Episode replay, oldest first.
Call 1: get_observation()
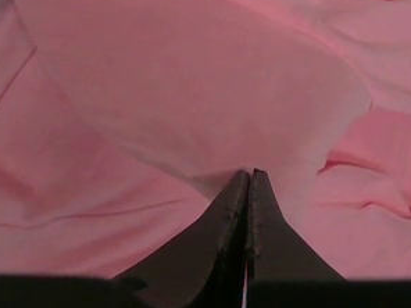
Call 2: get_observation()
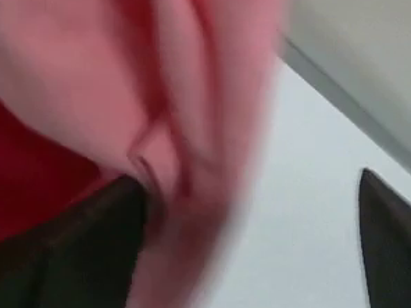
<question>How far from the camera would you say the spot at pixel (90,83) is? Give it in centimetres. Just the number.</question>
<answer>15.0</answer>
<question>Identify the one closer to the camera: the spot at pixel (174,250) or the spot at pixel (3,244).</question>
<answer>spot at pixel (3,244)</answer>
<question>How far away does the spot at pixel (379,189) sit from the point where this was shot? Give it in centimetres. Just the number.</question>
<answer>12.8</answer>
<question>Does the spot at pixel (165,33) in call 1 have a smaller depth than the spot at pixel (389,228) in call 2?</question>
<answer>No</answer>
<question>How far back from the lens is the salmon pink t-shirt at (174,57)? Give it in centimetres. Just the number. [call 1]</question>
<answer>27.2</answer>
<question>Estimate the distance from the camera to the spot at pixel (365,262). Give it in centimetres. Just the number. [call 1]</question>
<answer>41.0</answer>
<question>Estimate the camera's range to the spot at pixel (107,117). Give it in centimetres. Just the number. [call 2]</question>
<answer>15.0</answer>
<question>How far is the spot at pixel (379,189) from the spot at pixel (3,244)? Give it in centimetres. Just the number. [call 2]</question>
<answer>8.2</answer>
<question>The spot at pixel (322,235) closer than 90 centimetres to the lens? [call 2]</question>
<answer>Yes</answer>
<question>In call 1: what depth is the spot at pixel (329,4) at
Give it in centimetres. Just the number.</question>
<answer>32.0</answer>
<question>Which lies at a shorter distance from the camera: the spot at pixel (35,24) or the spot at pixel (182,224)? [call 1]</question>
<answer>spot at pixel (35,24)</answer>
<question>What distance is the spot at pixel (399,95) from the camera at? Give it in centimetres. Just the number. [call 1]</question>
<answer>36.6</answer>
